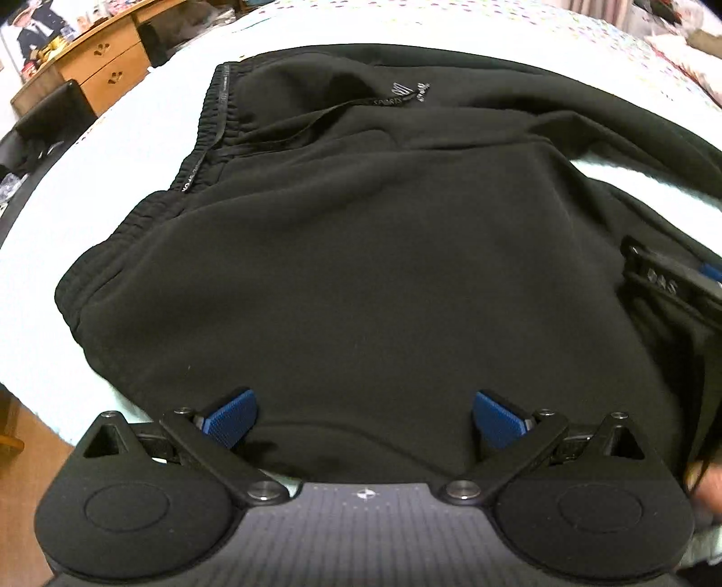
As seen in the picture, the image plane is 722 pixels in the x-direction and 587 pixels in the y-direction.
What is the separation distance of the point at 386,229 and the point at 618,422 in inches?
5.92

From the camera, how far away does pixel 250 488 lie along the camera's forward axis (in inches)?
2.40

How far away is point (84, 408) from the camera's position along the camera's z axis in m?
0.171

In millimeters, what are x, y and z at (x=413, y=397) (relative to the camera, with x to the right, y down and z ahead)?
(23, 42, 154)

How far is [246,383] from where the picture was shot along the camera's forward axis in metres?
0.157

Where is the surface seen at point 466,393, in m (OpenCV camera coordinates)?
(0.049, 0.041, 0.154)

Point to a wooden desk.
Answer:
[103, 68]

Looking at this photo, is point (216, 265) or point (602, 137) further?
point (602, 137)

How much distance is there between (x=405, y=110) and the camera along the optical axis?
241mm

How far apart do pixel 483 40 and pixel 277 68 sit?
0.414 metres

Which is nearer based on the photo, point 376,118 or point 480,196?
point 480,196

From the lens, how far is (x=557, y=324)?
0.163 m

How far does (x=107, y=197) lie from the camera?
0.281 meters

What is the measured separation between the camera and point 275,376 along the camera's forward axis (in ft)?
0.519

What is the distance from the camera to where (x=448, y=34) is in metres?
0.437

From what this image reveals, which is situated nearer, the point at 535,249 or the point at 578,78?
the point at 535,249

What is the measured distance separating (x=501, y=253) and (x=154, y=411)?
211 mm

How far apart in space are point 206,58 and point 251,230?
1.958ft
